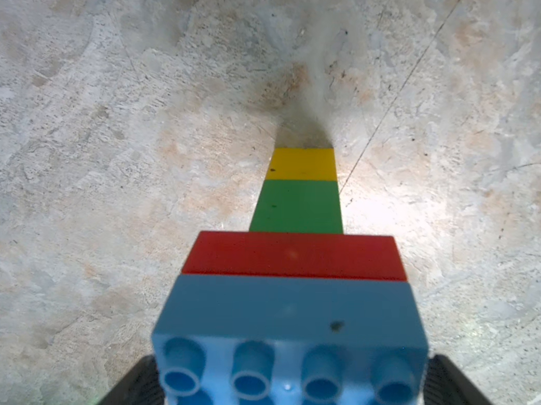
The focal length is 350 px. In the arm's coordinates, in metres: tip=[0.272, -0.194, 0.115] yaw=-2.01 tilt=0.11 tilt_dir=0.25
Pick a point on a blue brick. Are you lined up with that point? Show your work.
Blue brick: at (335, 333)
Going straight down, the gripper lands at: (292, 368)
Error right in the picture: about 0.010 m
Error up in the picture: about 0.020 m
Picture right, in the arm's axes = (cos(yaw), sin(yaw)) = (cos(-2.01), sin(-2.01)) = (-0.425, -0.905)
Picture up, in the arm's axes = (-sin(yaw), cos(yaw)) = (0.905, -0.425)
Move = error right * picture right + error up * picture up = 0.010 * (-0.425, -0.905) + 0.020 * (0.905, -0.425) = (0.014, -0.018) m
Target = tip + move = (0.272, -0.194) + (0.014, -0.018) = (0.286, -0.212) m
Distance to move = sqrt(0.014^2 + (-0.018)^2) = 0.023 m
Lined up (within 0.02 m)? 0.023 >= 0.02, so no
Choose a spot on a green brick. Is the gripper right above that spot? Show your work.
Green brick: at (296, 206)
Going straight down, the gripper lands at: (292, 368)
Error right in the picture: about -0.002 m
Error up in the picture: about 0.021 m
Picture right, in the arm's axes = (cos(yaw), sin(yaw)) = (cos(-2.01), sin(-2.01)) = (-0.425, -0.905)
Picture up, in the arm's axes = (-sin(yaw), cos(yaw)) = (0.905, -0.425)
Move = error right * picture right + error up * picture up = -0.002 * (-0.425, -0.905) + 0.021 * (0.905, -0.425) = (0.020, -0.007) m
Target = tip + move = (0.272, -0.194) + (0.020, -0.007) = (0.292, -0.201) m
Distance to move = sqrt(0.020^2 + (-0.007)^2) = 0.021 m
Lined up (within 0.02 m)? 0.021 >= 0.02, so no
